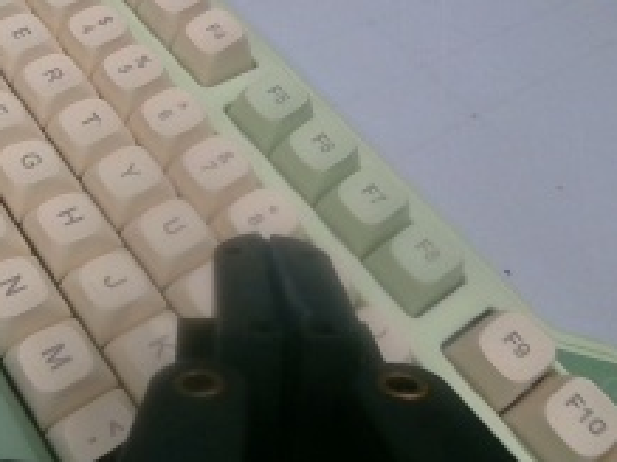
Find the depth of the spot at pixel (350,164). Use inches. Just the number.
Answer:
6.3
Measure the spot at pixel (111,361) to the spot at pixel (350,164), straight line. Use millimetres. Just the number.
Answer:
77
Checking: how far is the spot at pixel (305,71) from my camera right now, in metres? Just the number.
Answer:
0.238
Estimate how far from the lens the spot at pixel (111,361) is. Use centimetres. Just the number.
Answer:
12.2
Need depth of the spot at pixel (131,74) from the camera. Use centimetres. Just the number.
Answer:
16.0
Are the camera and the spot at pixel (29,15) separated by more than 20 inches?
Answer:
No.
